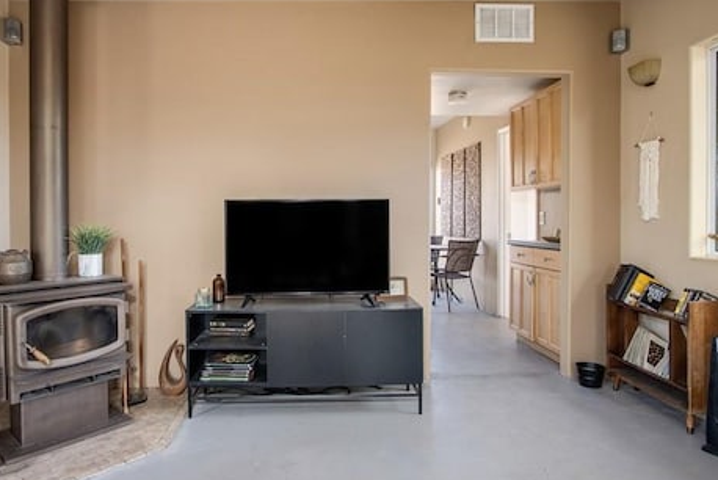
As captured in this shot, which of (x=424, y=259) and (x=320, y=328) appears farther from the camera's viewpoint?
(x=424, y=259)

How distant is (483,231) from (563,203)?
257 centimetres

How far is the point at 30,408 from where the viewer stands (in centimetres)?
217

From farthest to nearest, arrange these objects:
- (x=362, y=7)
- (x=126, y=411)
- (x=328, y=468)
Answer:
(x=362, y=7) → (x=126, y=411) → (x=328, y=468)

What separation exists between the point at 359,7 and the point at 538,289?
2.79m

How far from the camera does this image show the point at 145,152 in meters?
2.96

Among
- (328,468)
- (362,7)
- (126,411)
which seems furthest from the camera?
(362,7)

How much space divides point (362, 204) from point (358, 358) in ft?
3.17

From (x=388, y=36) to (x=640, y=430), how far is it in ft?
9.57

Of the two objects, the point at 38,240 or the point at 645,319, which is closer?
the point at 38,240

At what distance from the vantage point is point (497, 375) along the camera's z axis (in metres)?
3.48

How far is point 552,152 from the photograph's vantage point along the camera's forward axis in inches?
152

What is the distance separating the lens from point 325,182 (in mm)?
3116

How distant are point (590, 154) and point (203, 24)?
2.98 metres

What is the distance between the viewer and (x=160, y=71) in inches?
116

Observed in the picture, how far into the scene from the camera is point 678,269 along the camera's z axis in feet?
9.62

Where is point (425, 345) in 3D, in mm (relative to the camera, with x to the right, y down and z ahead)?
(474, 774, 3310)

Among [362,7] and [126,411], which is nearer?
[126,411]

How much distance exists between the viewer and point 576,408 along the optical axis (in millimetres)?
2937

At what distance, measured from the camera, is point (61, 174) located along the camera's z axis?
2382mm

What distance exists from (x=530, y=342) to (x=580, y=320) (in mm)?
819

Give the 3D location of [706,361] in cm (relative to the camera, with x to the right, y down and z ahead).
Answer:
(186, 65, 257)

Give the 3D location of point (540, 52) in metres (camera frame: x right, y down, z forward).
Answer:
(1.31, -1.38, 3.25)
